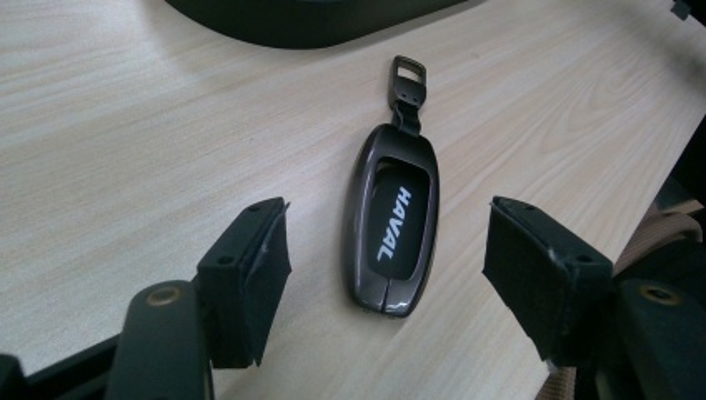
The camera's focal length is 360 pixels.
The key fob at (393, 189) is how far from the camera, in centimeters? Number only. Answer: 15.5
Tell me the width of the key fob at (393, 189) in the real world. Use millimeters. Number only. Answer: 39
